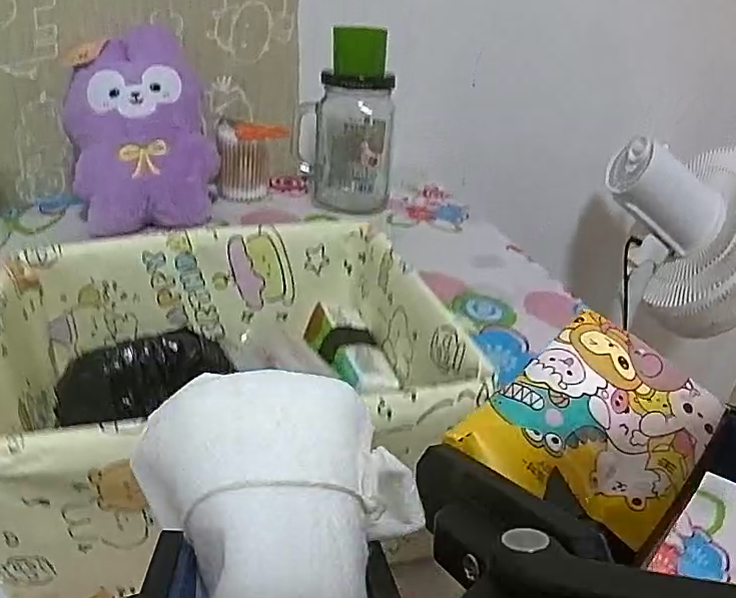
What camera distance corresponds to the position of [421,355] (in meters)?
0.266

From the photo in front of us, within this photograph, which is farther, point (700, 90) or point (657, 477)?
point (700, 90)

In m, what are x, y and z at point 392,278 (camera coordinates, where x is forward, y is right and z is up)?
(0.299, 0.012, 0.010)

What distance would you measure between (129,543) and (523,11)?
771 mm

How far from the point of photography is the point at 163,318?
31.4cm

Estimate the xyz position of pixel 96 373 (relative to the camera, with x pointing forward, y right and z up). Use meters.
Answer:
(0.267, -0.126, -0.033)

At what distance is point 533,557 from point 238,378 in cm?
6.8

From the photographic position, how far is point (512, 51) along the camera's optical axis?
0.755 metres

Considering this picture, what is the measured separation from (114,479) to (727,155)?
0.892 m

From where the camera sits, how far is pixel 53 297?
290 millimetres

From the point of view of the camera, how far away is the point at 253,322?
332 mm

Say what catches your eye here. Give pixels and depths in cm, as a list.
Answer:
- pale yellow fabric basket (59, 493): 17.0 cm
- purple plush (137, 134): 52.6 cm
- cotton-swab tub (243, 158): 61.3 cm

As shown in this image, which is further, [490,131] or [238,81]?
[490,131]

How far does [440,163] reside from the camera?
0.793 metres

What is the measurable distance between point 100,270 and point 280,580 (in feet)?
0.816

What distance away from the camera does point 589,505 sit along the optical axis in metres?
0.118

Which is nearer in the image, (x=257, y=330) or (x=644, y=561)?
(x=644, y=561)

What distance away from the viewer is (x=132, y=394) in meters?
0.275
